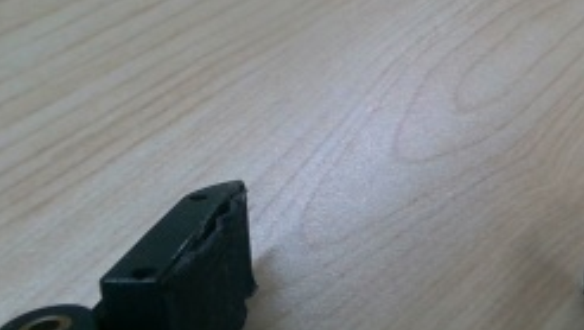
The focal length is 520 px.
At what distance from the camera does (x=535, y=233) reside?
105mm

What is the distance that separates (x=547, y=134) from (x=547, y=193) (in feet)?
0.06

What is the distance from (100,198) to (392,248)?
0.07m

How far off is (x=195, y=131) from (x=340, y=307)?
0.06m

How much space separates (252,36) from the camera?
0.469ft

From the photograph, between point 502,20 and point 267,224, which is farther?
point 502,20

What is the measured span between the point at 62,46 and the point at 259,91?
0.06m

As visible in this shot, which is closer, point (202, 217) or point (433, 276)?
point (202, 217)

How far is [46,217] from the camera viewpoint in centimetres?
12.0

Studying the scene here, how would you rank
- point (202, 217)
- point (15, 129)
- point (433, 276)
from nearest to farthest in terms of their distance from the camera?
point (202, 217)
point (433, 276)
point (15, 129)

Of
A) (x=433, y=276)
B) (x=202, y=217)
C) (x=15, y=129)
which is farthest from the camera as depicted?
(x=15, y=129)

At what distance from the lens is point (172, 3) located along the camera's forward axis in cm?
15.3

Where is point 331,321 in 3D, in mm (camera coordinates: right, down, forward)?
(8, 31, 101)

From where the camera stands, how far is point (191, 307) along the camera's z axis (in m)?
0.07

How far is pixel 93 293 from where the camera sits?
0.361ft

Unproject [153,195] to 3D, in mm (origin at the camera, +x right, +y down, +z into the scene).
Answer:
(-30, 7, 120)

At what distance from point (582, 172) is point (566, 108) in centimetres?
1.9

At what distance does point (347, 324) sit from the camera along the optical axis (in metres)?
0.10

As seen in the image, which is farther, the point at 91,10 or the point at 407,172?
the point at 91,10

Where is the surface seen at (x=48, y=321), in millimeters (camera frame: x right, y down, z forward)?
(-29, 19, 67)

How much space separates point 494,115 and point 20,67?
0.398 feet

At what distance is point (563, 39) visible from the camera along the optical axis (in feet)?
0.43

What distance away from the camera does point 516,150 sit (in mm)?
116
